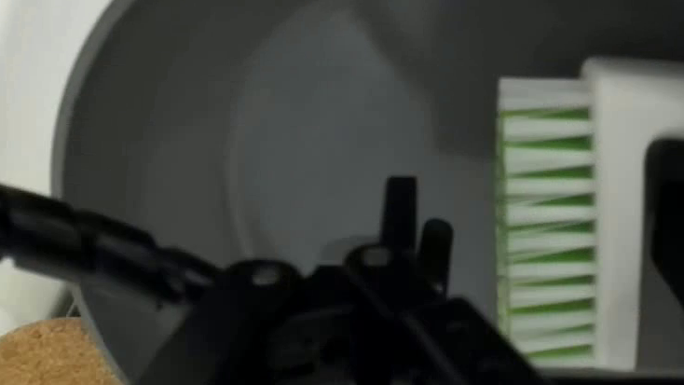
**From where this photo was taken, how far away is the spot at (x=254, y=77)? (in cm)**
Close to 19.2 centimeters.

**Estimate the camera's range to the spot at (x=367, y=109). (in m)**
Approximately 0.202 meters.

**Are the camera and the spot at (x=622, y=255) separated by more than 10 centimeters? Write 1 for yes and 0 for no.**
1

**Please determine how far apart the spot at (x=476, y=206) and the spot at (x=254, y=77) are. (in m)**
I'd say 0.078 meters.

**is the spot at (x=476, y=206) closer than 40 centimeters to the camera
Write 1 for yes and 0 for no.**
1

